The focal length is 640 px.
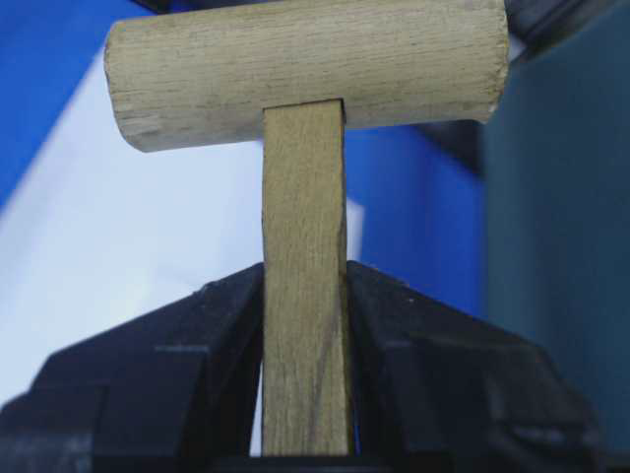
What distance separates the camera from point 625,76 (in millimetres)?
527

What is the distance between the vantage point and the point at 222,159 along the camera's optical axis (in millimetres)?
449

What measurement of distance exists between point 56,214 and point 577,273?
375 mm

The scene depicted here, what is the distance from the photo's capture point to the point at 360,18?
0.504 feet

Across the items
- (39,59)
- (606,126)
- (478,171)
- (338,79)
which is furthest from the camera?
(478,171)

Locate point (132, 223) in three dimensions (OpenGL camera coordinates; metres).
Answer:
(-0.106, 0.014, -0.380)

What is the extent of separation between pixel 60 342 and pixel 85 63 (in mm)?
196

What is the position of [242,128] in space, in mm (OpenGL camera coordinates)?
(-17, 29, -160)

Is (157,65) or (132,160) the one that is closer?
(157,65)

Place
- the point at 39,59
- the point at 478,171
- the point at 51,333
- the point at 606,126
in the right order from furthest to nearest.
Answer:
the point at 478,171 → the point at 606,126 → the point at 39,59 → the point at 51,333

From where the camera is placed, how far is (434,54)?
0.501 feet

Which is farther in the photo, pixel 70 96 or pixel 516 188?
pixel 516 188

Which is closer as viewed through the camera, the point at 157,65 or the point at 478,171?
the point at 157,65

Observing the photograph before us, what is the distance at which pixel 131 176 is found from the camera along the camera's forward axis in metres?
0.396

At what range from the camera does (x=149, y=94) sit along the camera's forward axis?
0.157 metres

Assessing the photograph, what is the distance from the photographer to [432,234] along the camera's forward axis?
1.899 ft

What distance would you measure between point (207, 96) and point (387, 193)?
16.37 inches

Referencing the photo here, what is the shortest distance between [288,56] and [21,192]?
9.58 inches

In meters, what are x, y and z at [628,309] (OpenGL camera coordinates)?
(0.221, -0.044, -0.444)

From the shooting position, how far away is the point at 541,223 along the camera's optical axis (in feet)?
1.782

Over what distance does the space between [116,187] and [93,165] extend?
0.062 ft

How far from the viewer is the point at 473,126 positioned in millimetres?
664

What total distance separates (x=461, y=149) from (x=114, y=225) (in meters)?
0.391
